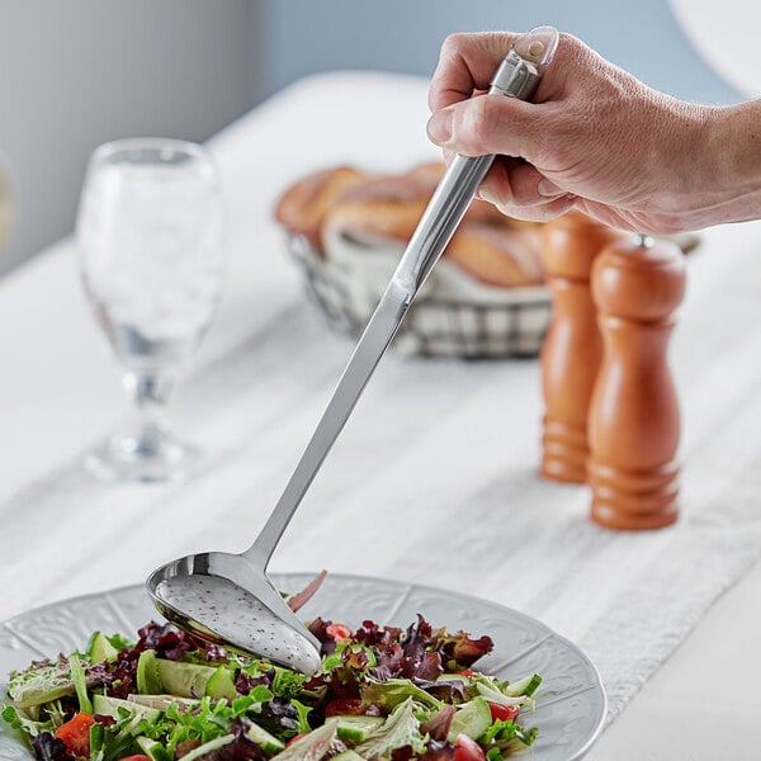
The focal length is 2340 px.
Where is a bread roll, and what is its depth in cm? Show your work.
Pixel: (497, 254)
Opposite edges: (449, 242), (540, 264)
Apparent size = sqrt((540 - 449)^2 + (264 - 242)^2) = 94 px
Real size ≈ 5.2 cm
Distance = focal length * real size / apparent size = 2340 * 5.2 / 94 = 129.4 cm
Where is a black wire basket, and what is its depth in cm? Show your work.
Pixel: (430, 307)
Opposite edges: (303, 274), (542, 335)
Apparent size = sqrt((542 - 303)^2 + (335 - 274)^2) = 247 px
Real size ≈ 14.1 cm
Distance = focal length * real size / apparent size = 2340 * 14.1 / 247 = 133.6 cm
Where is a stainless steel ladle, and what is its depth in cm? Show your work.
Pixel: (242, 580)
Opposite edges: (212, 641), (547, 27)
Apparent size = sqrt((547 - 212)^2 + (641 - 27)^2) = 699 px
Real size ≈ 28.7 cm
Distance = focal length * real size / apparent size = 2340 * 28.7 / 699 = 96.1 cm
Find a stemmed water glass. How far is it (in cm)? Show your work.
Pixel: (150, 286)
Opposite edges: (147, 478), (152, 138)
Apparent size = sqrt((152 - 147)^2 + (478 - 138)^2) = 340 px
Real size ≈ 17.7 cm
Distance = focal length * real size / apparent size = 2340 * 17.7 / 340 = 121.8 cm
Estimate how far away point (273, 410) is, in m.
1.311
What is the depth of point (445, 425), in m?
1.297
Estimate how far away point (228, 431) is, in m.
1.284
